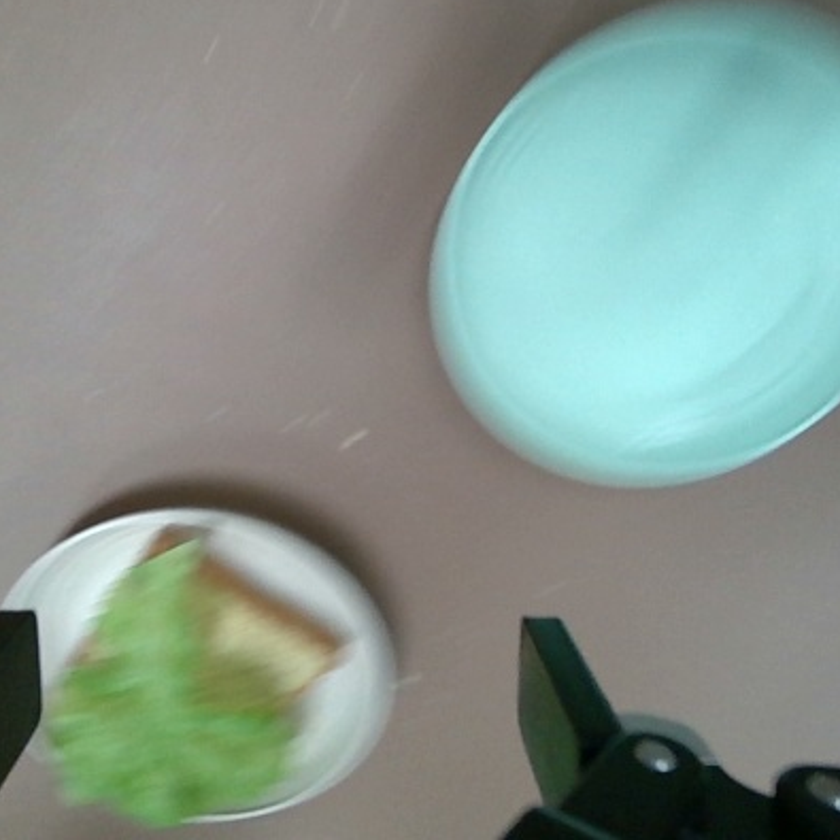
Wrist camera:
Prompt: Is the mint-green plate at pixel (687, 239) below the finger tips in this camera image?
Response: No

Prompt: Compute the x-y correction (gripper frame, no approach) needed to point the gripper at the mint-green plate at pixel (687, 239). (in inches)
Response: Right: 6 in; up: 3 in

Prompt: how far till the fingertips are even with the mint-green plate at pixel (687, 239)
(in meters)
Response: Roughly 0.20 m

